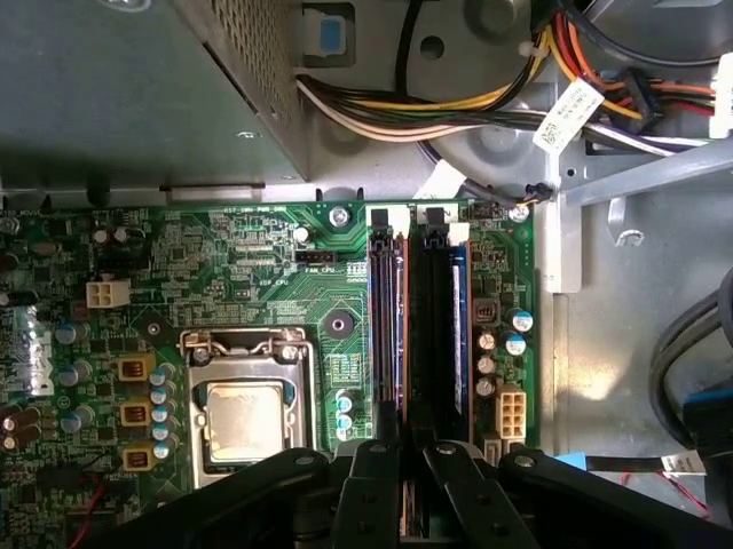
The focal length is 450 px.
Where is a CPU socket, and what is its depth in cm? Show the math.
Location: (250, 374)
Edges: (189, 410), (314, 397)
Apparent size = sqrt((314 - 189)^2 + (410 - 397)^2) = 126 px
Physical size ≈ 5.0 cm
Depth = focal length * physical size / apparent size = 450 * 5.0 / 126 = 17.9 cm
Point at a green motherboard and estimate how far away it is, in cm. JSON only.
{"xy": [187, 342], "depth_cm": 17.9}
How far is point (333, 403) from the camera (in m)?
0.185
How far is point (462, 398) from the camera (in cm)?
16.0
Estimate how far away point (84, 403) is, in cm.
18.4
